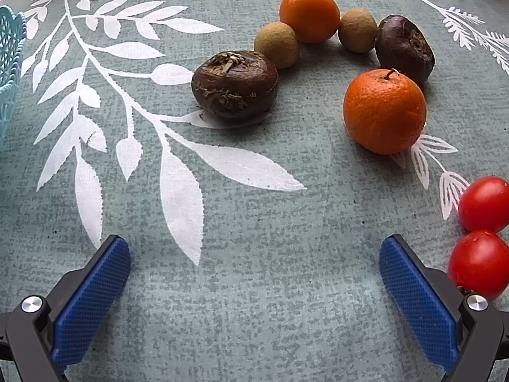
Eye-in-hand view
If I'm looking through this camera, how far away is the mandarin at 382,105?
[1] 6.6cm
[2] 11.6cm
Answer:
2
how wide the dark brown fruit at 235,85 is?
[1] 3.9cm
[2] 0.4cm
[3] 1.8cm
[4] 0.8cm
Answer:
1
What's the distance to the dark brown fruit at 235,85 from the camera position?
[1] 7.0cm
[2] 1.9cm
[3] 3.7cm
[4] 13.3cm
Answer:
4
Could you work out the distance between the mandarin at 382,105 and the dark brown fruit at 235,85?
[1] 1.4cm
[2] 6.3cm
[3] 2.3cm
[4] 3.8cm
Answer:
2
